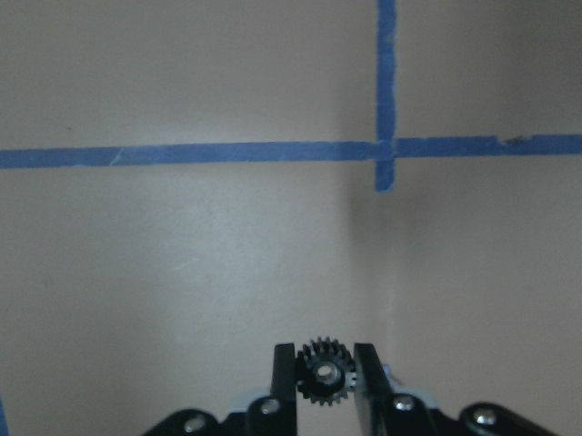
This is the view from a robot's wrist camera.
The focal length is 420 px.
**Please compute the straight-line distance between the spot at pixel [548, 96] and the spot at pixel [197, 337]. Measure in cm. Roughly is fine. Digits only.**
22

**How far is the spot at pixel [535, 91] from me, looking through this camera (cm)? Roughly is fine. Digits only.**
20

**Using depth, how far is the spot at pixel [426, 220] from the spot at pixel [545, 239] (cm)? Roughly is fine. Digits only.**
6

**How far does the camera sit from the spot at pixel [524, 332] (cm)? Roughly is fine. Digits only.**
23

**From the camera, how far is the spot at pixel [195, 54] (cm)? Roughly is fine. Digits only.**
21

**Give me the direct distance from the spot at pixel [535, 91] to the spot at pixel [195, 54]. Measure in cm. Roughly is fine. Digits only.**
17

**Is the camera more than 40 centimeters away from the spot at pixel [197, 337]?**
nope

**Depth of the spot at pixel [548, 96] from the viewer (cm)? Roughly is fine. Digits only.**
20

